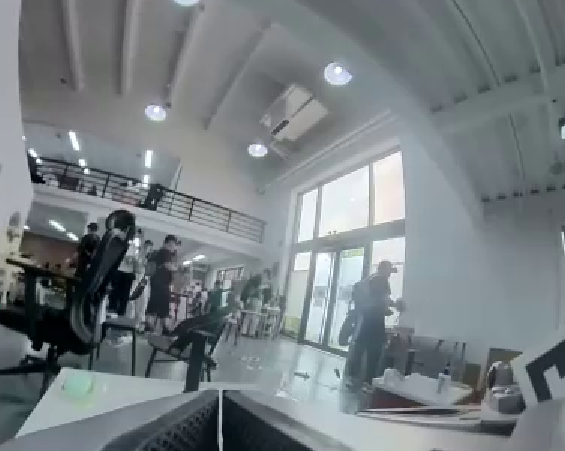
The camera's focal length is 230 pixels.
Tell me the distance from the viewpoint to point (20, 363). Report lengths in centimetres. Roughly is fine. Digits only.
62
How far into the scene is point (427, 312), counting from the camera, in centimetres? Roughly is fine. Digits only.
309
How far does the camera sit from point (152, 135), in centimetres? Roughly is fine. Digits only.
571
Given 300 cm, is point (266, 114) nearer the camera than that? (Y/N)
N
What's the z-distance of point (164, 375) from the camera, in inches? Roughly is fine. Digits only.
57
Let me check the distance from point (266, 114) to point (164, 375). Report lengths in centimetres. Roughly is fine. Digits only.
593
